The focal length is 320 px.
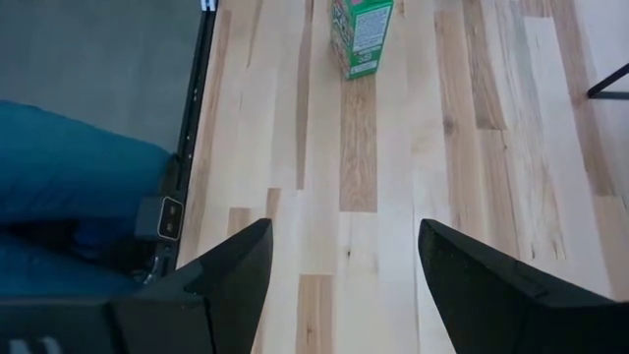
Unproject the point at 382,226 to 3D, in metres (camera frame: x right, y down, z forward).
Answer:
(0.077, 0.056, 0.380)

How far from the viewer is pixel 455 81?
17.28 inches

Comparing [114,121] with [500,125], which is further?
[114,121]

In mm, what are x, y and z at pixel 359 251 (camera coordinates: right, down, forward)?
(48, 83, 372)

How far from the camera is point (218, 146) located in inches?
16.20

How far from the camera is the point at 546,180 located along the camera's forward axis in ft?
1.302

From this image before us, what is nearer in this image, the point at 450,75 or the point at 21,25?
the point at 450,75

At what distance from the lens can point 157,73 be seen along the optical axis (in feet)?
4.600

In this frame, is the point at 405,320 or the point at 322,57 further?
the point at 322,57

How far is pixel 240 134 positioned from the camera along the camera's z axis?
417mm

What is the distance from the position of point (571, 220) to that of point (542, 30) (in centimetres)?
28.0

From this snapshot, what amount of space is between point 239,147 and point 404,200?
0.715 feet

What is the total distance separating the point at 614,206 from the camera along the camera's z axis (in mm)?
386

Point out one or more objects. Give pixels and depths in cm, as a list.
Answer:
- green box [363, 34]: 35.5 cm

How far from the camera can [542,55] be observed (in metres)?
0.450

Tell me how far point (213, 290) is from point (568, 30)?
1.985 ft

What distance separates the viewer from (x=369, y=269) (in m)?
0.365

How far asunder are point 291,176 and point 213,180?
97 mm
